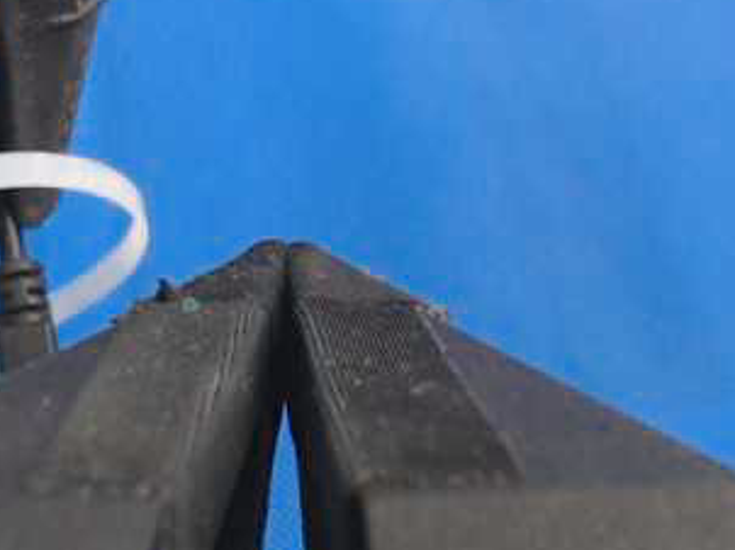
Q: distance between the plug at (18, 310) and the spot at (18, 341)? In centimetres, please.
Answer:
Approx. 0.4 cm
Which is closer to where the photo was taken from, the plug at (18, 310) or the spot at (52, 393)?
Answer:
The spot at (52, 393)
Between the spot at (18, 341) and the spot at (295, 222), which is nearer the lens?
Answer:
The spot at (18, 341)
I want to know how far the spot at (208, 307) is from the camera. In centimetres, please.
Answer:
Approx. 12.3 cm
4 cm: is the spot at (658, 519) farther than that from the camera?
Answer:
Yes
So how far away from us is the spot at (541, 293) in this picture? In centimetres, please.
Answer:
Approx. 27.7 cm
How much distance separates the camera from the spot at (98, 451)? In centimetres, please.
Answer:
Approx. 8.5 cm
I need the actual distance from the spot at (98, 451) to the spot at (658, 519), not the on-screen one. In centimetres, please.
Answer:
Approx. 3.0 cm
